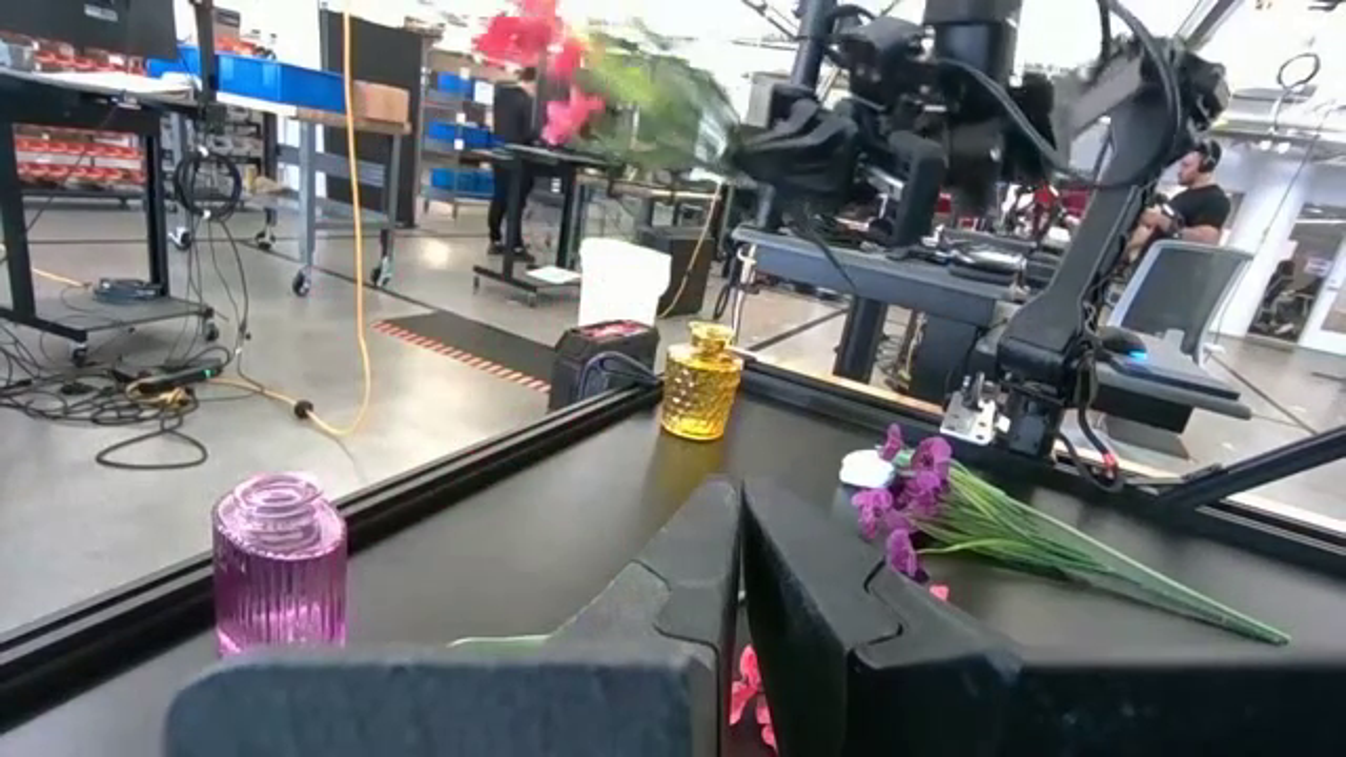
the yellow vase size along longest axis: 11.2 cm
